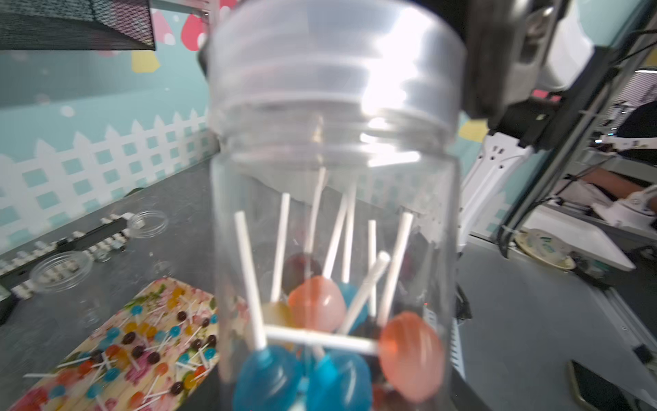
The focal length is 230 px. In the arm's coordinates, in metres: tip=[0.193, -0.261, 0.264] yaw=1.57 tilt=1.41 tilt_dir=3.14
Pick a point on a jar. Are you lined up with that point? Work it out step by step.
Jar: pixel (334, 220)
Where the gripper would land if lowered vertically: (332, 329)
Gap right in the image ≈ 0.000 m
Gap up in the image ≈ -0.001 m
Image right, in the arm's axes = (cos(yaw), sin(yaw)) = (cos(1.57), sin(1.57)) = (0.001, 1.000)
Image up, in the arm's axes = (-sin(yaw), cos(yaw)) = (-1.000, 0.001)
Move = gap right * image right + gap up * image up = 0.000 * (0.001, 1.000) + (-0.001) * (-1.000, 0.001) = (0.001, 0.000) m
Goal = tip + move = (0.193, -0.261) + (0.001, 0.000) = (0.194, -0.261) m
Distance to move = sqrt(0.001^2 + 0.000^2) = 0.001 m
Lined up (within 0.02 m)? 0.001 < 0.02, so yes
